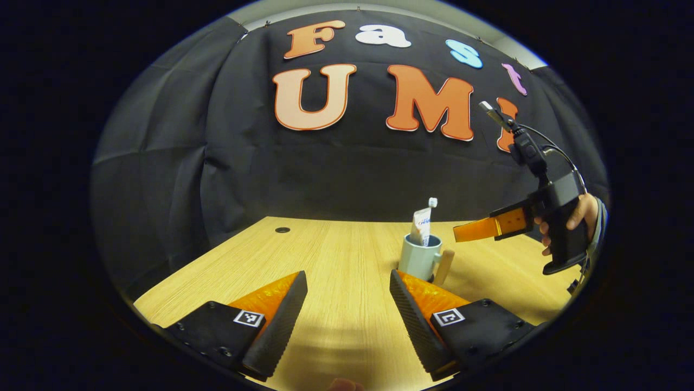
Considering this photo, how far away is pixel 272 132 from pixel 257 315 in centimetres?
64.9

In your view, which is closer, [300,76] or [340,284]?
[340,284]

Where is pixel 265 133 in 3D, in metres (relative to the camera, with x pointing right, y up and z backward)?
(-0.307, 0.282, -0.558)

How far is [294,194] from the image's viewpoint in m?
0.64

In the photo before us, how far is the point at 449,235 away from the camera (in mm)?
554

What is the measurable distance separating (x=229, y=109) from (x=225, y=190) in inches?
14.54

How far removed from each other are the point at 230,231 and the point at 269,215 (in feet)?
0.63

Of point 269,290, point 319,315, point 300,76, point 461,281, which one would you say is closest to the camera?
point 269,290

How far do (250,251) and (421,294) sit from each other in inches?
18.51

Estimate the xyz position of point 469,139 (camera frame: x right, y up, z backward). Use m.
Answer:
(0.502, 0.277, -0.543)

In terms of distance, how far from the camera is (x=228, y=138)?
505 millimetres

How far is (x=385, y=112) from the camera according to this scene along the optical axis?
1.723 feet

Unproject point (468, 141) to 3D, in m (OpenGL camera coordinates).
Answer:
(0.497, 0.270, -0.548)

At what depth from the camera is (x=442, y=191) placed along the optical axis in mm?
632

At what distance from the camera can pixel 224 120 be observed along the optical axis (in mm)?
474

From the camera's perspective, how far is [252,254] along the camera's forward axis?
15.93 inches

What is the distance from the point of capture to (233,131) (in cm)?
50.7

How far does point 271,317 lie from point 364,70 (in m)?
0.73

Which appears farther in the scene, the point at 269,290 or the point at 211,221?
the point at 211,221

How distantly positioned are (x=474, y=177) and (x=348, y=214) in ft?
1.90

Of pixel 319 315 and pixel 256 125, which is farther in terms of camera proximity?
pixel 256 125

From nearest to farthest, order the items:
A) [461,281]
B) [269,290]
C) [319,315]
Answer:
[269,290]
[319,315]
[461,281]

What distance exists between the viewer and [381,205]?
65.4cm
